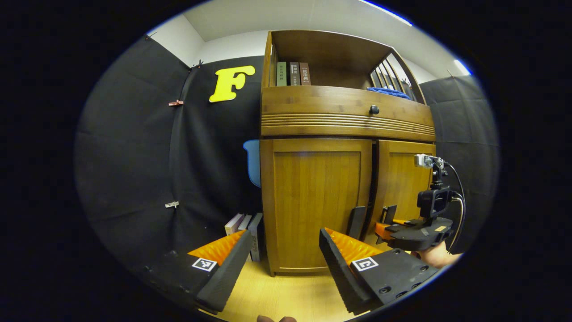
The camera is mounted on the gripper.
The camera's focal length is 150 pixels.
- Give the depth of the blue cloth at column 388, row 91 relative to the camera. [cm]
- The depth is 36.9 centimetres.
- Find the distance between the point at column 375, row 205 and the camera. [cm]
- About 31.8 centimetres.
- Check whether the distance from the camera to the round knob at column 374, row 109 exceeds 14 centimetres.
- Yes
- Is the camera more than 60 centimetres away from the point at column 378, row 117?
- No
